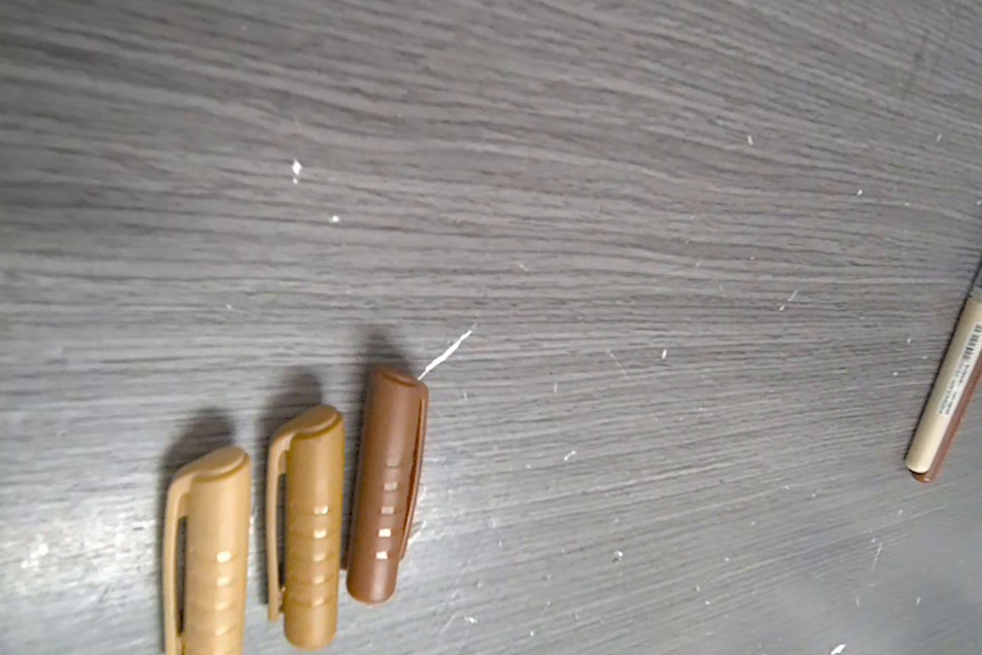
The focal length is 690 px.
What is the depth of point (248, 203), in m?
0.136
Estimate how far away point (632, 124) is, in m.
0.178
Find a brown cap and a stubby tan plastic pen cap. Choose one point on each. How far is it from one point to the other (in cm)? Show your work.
Brown cap: at (308, 445), depth ≈ 15.0 cm
Stubby tan plastic pen cap: at (205, 526), depth ≈ 14.4 cm
Offset in the image plane ≈ 2.6 cm
Depth offset = 15.0 - 14.4 = 0.6 cm
Straight-line distance = √(offset in the image plane² + depth offset²) = √(2.6² + 0.6²) = 2.7 cm
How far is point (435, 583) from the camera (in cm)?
20.1
